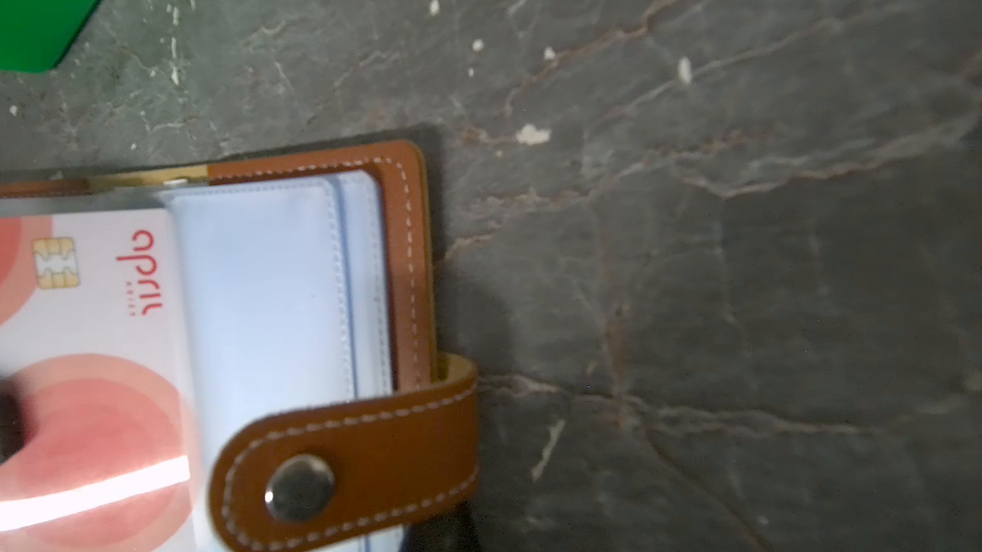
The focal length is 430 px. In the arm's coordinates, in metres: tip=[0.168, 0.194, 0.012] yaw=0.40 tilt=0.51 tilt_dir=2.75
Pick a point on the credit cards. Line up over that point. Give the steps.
Credit cards: pixel (56, 381)
Going straight down, the gripper lands at: (444, 499)
Gap right in the picture ≈ -0.090 m
Gap up in the picture ≈ 0.024 m
Picture right, in the arm's axes = (cos(yaw), sin(yaw)) = (cos(0.40), sin(0.40)) = (0.921, 0.389)
Picture up, in the arm's axes = (-sin(yaw), cos(yaw)) = (-0.389, 0.921)
Move = gap right × picture right + gap up × picture up = -0.090 × (0.921, 0.389) + 0.024 × (-0.389, 0.921) = (-0.092, -0.013) m
New position = tip + move = (0.168, 0.194) + (-0.092, -0.013) = (0.076, 0.181) m
Distance to move = √((-0.092)² + (-0.013)²) = 0.093 m
Lined up before moving (within 0.02 m)? 0.093 ≥ 0.02, so no
